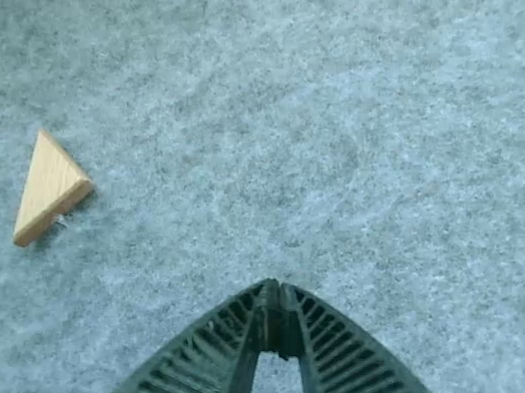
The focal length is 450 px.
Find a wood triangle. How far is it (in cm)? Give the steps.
Pixel: (50, 187)
Endpoints: (24, 186), (81, 200)
Size in the image = √((81 - 24)² + (200 - 186)²) = 59 px
Physical size ≈ 2.2 cm
Distance = focal length × physical size / size in the image = 450 × 2.2 / 59 = 16.8 cm
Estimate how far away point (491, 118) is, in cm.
16.5
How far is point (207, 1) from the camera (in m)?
0.20
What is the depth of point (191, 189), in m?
0.17
